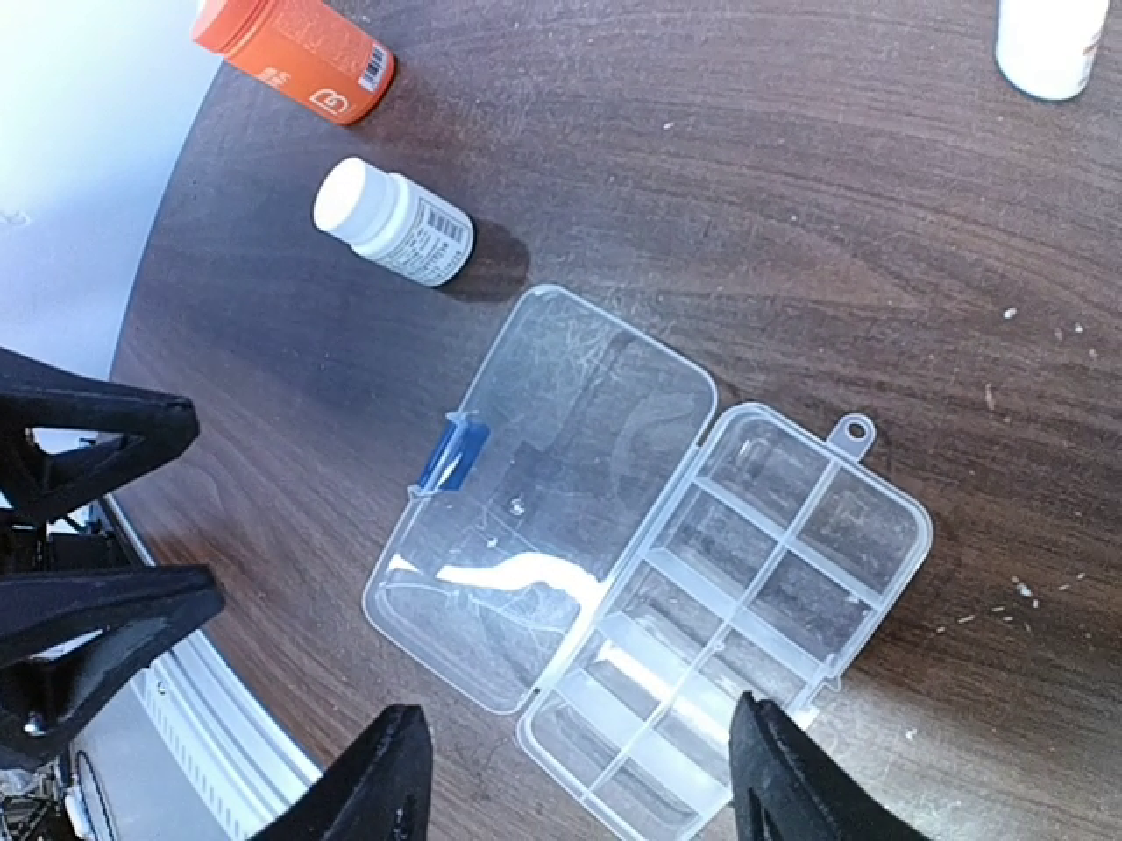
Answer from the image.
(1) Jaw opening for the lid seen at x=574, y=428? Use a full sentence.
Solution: The physical width of the lid seen at x=574, y=428 comes out to 69 mm.
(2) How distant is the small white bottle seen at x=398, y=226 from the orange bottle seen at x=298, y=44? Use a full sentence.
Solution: The actual distance between the orange bottle seen at x=298, y=44 and the small white bottle seen at x=398, y=226 is close to 142 mm.
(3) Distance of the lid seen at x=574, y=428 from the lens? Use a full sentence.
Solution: The distance between the lens and the lid seen at x=574, y=428 is 197 mm.
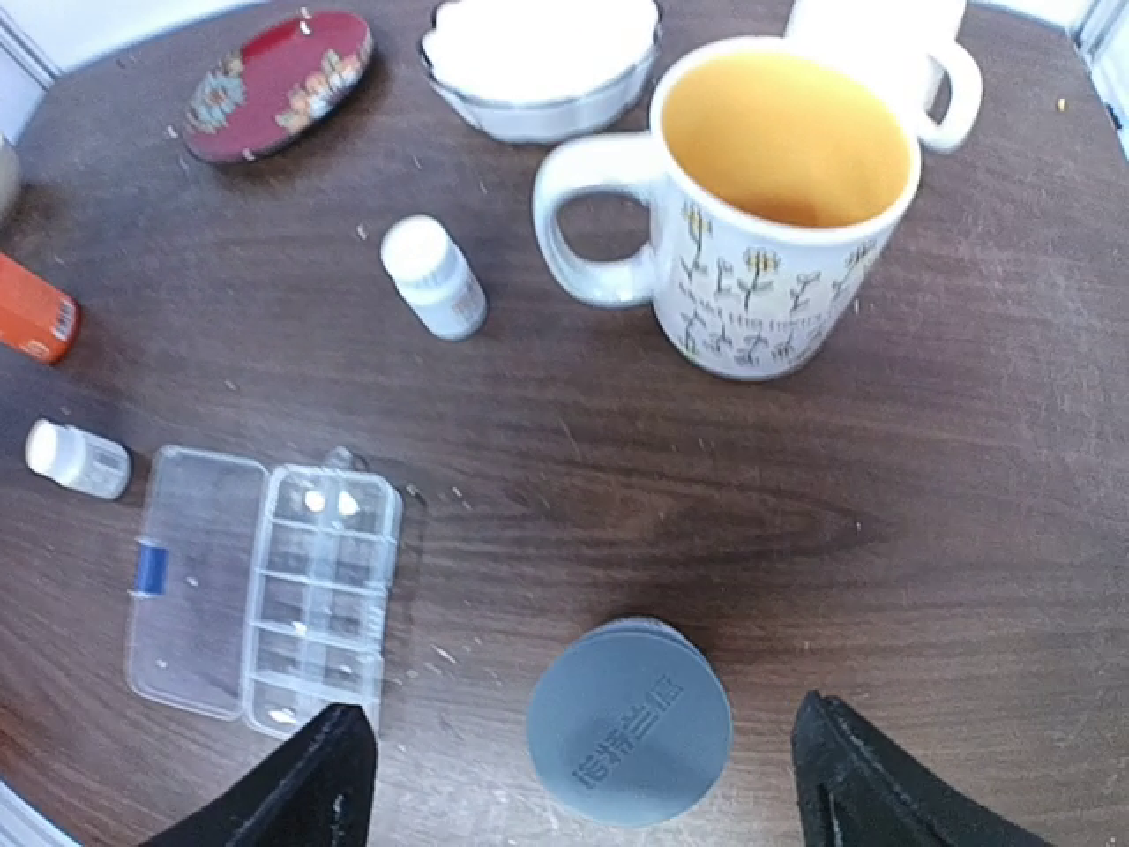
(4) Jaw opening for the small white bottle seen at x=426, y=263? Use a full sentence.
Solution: The physical width of the small white bottle seen at x=426, y=263 comes out to 30 mm.
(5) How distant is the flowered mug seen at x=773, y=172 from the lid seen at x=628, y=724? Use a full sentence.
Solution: The actual distance between the lid seen at x=628, y=724 and the flowered mug seen at x=773, y=172 is close to 208 mm.
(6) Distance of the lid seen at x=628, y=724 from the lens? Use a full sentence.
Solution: The distance between the lens and the lid seen at x=628, y=724 is 133 mm.
